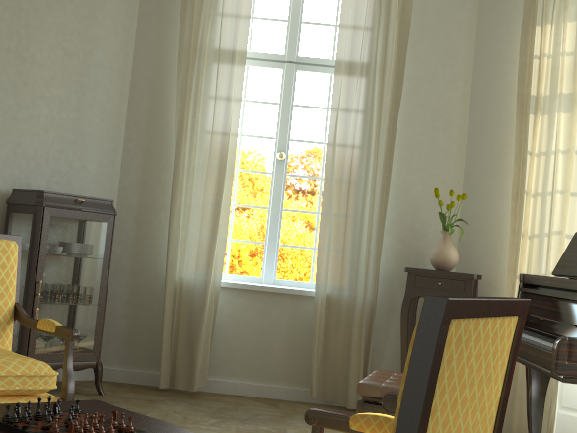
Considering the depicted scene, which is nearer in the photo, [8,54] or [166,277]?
[8,54]

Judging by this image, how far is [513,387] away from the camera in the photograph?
6205 mm

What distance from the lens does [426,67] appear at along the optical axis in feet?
22.8

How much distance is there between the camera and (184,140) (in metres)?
6.70

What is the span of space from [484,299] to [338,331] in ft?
15.9

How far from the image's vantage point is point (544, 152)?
6.24 meters

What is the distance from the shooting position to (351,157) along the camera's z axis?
22.1 ft

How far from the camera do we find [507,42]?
22.2 ft

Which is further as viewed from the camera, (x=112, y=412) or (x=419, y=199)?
(x=419, y=199)

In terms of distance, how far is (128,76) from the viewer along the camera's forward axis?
22.6ft

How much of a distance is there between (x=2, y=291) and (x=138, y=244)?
8.98 feet

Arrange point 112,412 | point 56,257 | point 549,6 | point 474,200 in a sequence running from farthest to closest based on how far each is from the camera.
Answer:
1. point 474,200
2. point 549,6
3. point 56,257
4. point 112,412

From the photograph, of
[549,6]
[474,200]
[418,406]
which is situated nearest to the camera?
[418,406]

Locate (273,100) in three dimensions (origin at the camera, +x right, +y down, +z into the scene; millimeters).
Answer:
(-123, -964, 7224)

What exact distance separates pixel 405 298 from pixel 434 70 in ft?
6.02

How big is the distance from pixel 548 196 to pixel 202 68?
2.74 metres

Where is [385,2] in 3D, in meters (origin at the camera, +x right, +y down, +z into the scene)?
(0.75, -1.66, 6.77)

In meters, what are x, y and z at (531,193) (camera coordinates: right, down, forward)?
(1.73, -0.16, 6.32)

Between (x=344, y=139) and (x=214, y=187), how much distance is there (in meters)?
1.07

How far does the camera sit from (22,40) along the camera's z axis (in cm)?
620

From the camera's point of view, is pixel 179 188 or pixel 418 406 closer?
pixel 418 406

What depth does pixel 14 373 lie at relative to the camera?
3.59 m

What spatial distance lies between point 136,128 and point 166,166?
382 mm
